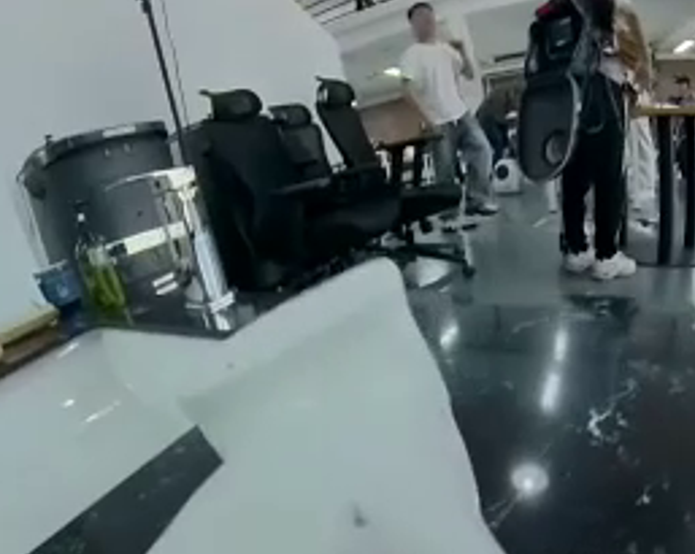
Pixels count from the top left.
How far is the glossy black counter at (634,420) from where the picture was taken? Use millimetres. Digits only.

184

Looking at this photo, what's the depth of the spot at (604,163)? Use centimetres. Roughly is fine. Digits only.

172

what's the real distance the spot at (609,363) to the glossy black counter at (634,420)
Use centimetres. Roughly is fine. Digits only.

6

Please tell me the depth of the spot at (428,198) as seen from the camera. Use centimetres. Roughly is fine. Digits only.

212

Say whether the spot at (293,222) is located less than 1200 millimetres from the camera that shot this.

no

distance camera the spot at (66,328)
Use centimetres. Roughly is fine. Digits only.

62

